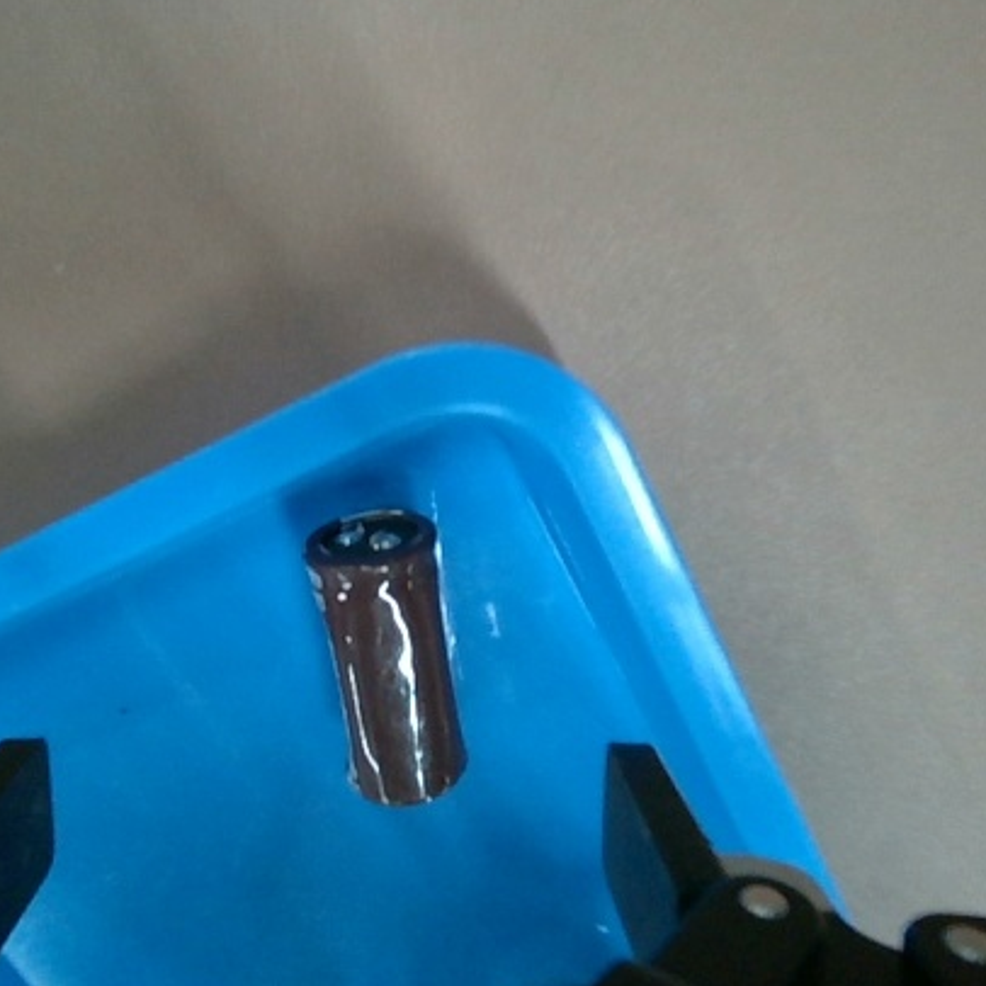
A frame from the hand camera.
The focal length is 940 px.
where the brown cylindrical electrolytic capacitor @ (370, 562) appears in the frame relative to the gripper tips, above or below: above
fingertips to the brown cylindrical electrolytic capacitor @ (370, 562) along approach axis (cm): 3.7
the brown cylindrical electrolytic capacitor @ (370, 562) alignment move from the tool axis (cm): right by 0.7 and up by 3.3
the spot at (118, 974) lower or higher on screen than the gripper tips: lower
